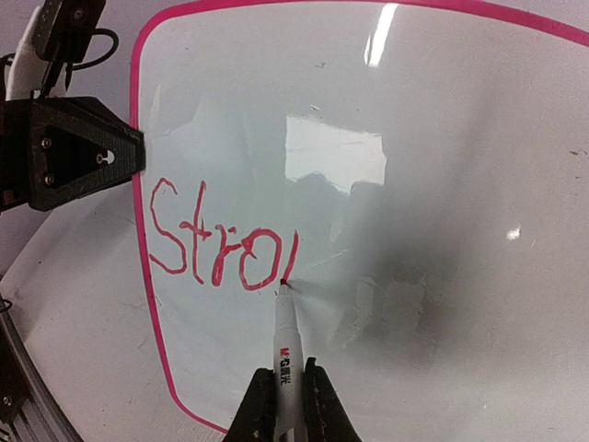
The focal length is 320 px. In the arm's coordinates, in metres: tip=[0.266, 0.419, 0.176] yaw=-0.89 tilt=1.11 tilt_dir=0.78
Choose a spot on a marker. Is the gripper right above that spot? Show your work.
Marker: pixel (291, 430)
Spot straight below the gripper: (295, 378)
Gap right in the picture ≈ 0.005 m
Gap up in the picture ≈ -0.017 m
Picture right, in the arm's axes = (cos(yaw), sin(yaw)) = (cos(-0.89), sin(-0.89)) = (0.629, -0.777)
Picture up, in the arm's axes = (-sin(yaw), cos(yaw)) = (0.777, 0.629)
Move = gap right · picture right + gap up · picture up = 0.005 · (0.629, -0.777) + (-0.017) · (0.777, 0.629) = (-0.010, -0.015) m
Target = tip + move = (0.266, 0.419) + (-0.010, -0.015) = (0.256, 0.404) m
Length of the move = √((-0.010)² + (-0.015)²) = 0.018 m
Lined up (within 0.02 m)? 0.018 < 0.02, so yes
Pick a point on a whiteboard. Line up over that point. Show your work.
Whiteboard: pixel (383, 156)
Spot straight below the gripper: (295, 378)
Gap right in the picture ≈ 0.039 m
Gap up in the picture ≈ 0.074 m
Picture right, in the arm's axes = (cos(yaw), sin(yaw)) = (cos(-0.89), sin(-0.89)) = (0.629, -0.777)
Picture up, in the arm's axes = (-sin(yaw), cos(yaw)) = (0.777, 0.629)
Move = gap right · picture right + gap up · picture up = 0.039 · (0.629, -0.777) + 0.074 · (0.777, 0.629) = (0.082, 0.016) m
Target = tip + move = (0.266, 0.419) + (0.082, 0.016) = (0.348, 0.435) m
Length of the move = √(0.082² + 0.016²) = 0.084 m
Lined up before the move (within 0.02 m)? 0.084 ≥ 0.02, so no
